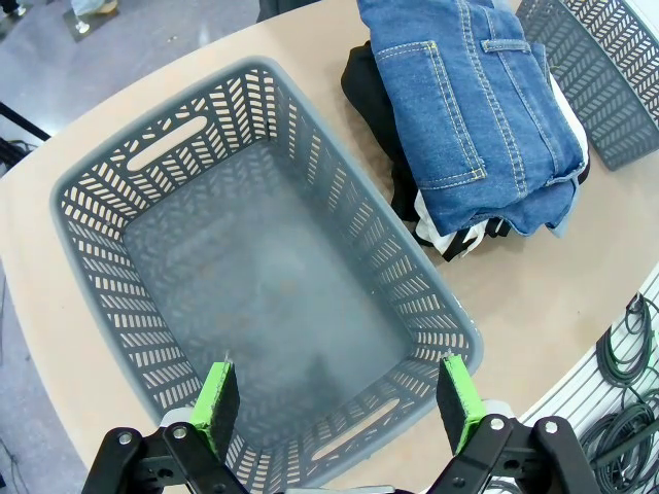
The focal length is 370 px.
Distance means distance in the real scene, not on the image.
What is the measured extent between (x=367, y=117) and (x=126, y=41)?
5.634 ft

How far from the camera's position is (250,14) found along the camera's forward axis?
1499 mm

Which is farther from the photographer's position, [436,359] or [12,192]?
[12,192]

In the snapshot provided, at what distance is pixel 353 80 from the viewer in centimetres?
36.1

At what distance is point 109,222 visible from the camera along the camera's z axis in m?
0.334

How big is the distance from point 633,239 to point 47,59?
241.0 centimetres

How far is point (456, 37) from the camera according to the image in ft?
0.968

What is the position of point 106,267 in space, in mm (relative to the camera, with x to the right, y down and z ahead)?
(-195, 15, 288)

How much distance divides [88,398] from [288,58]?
0.472 meters

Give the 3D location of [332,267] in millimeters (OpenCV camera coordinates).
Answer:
(4, 17, 374)

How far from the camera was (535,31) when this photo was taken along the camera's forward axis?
0.412 m

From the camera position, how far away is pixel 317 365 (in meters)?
0.353

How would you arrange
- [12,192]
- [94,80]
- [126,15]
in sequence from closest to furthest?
[12,192] → [94,80] → [126,15]

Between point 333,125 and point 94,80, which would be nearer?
point 333,125

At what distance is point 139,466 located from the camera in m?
0.081

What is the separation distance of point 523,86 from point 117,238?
438 mm

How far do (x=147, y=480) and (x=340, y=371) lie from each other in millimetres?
283

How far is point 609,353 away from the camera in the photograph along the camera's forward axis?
20.20 inches

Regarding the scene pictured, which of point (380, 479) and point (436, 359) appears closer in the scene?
point (436, 359)

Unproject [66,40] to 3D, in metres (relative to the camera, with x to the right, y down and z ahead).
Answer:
(-1.420, -1.136, 1.420)

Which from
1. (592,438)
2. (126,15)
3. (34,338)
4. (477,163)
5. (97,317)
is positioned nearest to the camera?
(97,317)

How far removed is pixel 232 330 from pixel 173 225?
12.7cm

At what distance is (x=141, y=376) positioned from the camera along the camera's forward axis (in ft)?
0.778
